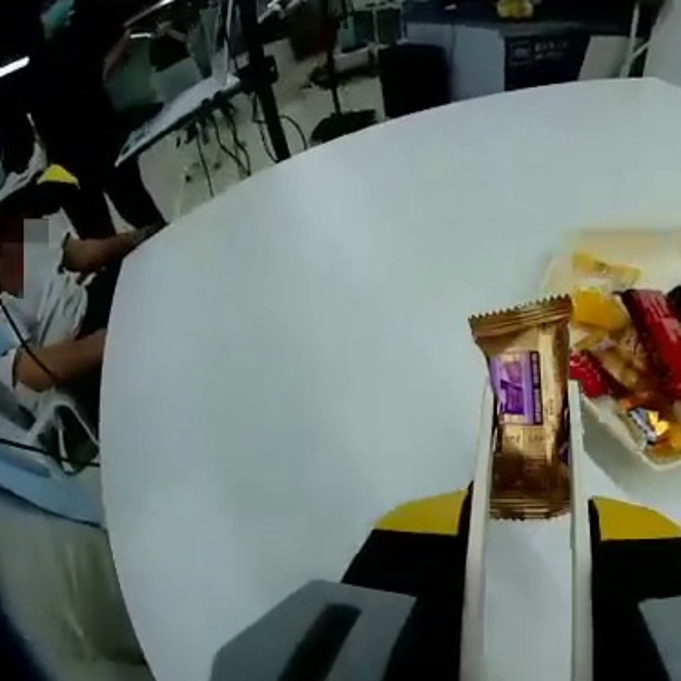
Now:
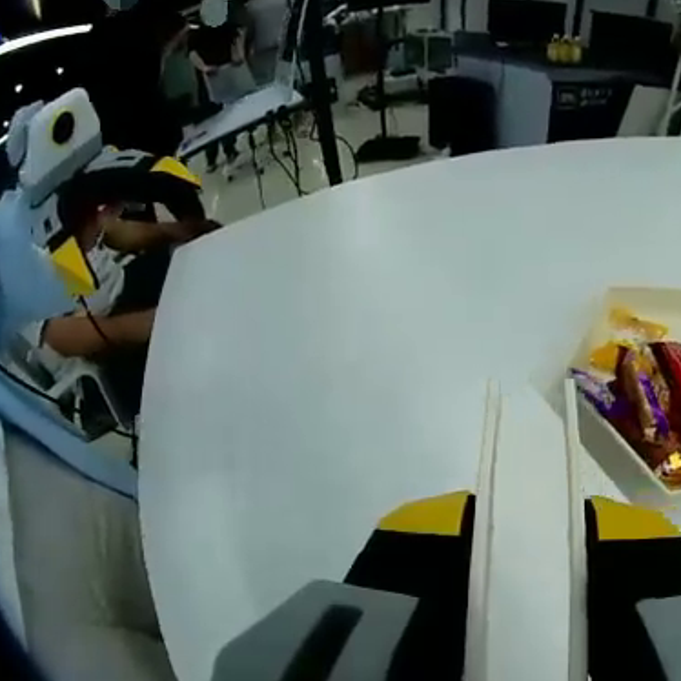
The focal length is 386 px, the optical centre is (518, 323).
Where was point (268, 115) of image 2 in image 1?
[205, 104]
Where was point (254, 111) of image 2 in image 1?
[191, 104]
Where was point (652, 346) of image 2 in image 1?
[623, 295]
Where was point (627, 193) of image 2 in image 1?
[586, 136]
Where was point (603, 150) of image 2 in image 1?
[564, 95]
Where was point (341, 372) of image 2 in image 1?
[285, 360]
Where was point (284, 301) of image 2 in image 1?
[228, 292]
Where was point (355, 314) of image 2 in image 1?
[298, 295]
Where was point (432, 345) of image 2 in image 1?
[378, 317]
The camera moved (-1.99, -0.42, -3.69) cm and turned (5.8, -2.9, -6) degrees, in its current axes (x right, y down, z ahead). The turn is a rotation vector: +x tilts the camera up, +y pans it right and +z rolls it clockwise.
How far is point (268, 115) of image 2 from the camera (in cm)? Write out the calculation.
Same point in image 1: (205, 104)
Lens distortion: too large to triangulate
Estimated depth ≈ 51.2 cm
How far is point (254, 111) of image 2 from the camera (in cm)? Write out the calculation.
Same point in image 1: (191, 104)
Lens distortion: too large to triangulate
Estimated depth ≈ 52.8 cm
